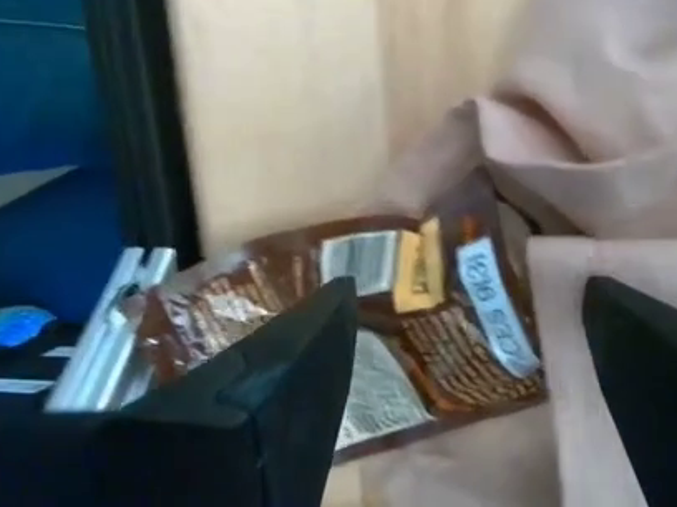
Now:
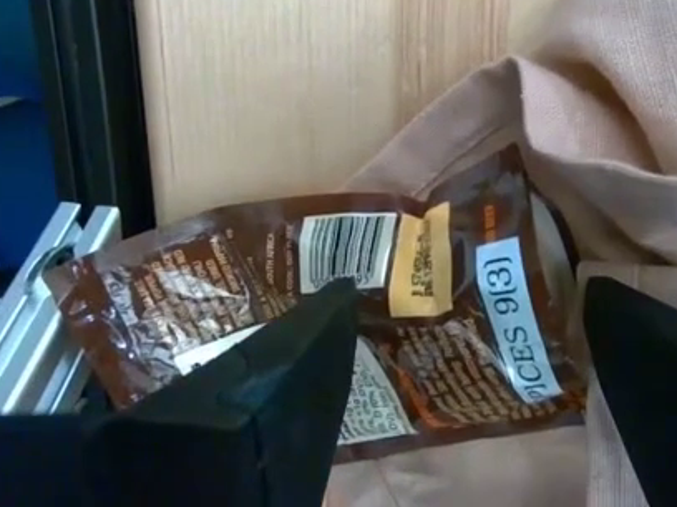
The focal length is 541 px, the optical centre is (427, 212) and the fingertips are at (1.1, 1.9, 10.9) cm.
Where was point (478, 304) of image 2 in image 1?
[464, 294]
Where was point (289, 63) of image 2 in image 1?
[303, 119]
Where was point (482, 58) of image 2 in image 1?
[452, 101]
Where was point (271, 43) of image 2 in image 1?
[287, 105]
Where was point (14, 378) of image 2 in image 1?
[99, 393]
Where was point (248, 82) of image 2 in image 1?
[271, 136]
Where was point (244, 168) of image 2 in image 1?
[273, 206]
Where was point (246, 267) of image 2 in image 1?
[280, 287]
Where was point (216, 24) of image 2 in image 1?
[243, 91]
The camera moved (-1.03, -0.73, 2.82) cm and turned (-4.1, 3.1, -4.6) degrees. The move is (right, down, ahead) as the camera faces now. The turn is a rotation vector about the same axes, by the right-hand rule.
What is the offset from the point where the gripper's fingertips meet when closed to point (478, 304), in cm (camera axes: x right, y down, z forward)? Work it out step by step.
Same point in image 1: (464, 294)
Lens distortion: small
Without the rotation = (464, 294) rotated by (4.1, -3.1, 4.6) degrees = (429, 256)
Parallax in x = 429 − 478 = -49 px
Pixels from centre = 429 − 427 = 2 px
Depth = (focal length × move right − pixels from centre × move ahead) / parallax = (541 × (-1.03) − 2 × 2.82) / (-49) = (-557.23 − 5.64) / (-49) = -562.87 / (-49) = 11.5 cm
Right of the camera = (x − centre x) × depth / focal length = (478 − 427) × 11.5 / 541 = 1.1 cm
Down from the camera = (y − centre y) × depth / focal length = (304 − 212) × 11.5 / 541 = 2.0 cm
From the fingertips = (right, down, depth) − fingertips = (1.1, 2.0, 11.5) − (1.1, 1.9, 10.9) = (0.0, 0.1, 0.6) cm
Between the fingers? maybe
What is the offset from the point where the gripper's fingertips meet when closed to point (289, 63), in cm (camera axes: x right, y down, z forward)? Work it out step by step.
Same point in image 1: (303, 119)
Lens distortion: small
Without the rotation = (303, 119) rotated by (4.1, -3.1, 4.6) degrees = (279, 66)
Parallax in x = 279 − 289 = -10 px
Pixels from centre = 279 − 427 = -148 px
Depth = (focal length × move right − pixels from centre × move ahead) / parallax = (541 × (-1.03) − (-148) × 2.82) / (-10) = (-557.23 − (-417.36)) / (-10) = -139.87 / (-10) = 14.0 cm
Right of the camera = (x − centre x) × depth / focal length = (289 − 427) × 14.0 / 541 = -3.6 cm
Down from the camera = (y − centre y) × depth / focal length = (63 − 212) × 14.0 / 541 = -3.9 cm
From the fingertips = (right, down, depth) − fingertips = (-3.6, -3.9, 14.0) − (1.1, 1.9, 10.9) = (-4.7, -5.8, 3.1) cm
Between the fingers? no
